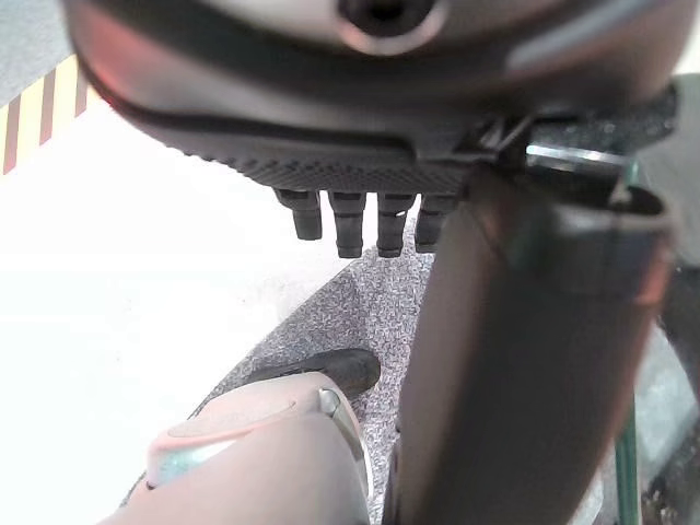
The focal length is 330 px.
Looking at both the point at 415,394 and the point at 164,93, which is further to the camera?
the point at 415,394

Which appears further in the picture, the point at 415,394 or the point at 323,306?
the point at 323,306

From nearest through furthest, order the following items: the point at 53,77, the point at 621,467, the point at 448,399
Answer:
the point at 448,399
the point at 621,467
the point at 53,77

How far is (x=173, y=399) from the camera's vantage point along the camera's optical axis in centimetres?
48.2

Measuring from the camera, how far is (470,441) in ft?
0.243

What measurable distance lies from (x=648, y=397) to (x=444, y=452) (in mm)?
743

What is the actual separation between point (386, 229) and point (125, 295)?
489mm

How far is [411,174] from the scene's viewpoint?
0.072 meters

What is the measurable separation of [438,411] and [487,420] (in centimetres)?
1.2

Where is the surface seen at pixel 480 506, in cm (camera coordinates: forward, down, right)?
(7.7, 5.4, 2.6)

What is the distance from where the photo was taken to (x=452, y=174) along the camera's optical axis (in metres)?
0.070

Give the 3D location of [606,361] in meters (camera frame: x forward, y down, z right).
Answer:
(0.064, 0.017, 0.046)

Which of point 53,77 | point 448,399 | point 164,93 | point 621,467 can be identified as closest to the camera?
point 164,93

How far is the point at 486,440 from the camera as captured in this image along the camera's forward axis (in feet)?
0.237

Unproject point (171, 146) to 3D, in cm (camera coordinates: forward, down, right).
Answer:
(6.7, -2.6, -3.9)

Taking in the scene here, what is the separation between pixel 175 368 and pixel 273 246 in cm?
23.0

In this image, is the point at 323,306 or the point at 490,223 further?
the point at 323,306

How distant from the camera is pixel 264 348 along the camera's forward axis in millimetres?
509

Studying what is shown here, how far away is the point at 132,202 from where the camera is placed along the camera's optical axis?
0.505 metres

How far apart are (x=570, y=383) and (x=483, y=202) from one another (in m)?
0.040

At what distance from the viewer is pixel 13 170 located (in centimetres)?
48.0

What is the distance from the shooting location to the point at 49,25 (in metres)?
0.513

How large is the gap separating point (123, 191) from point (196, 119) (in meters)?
0.566
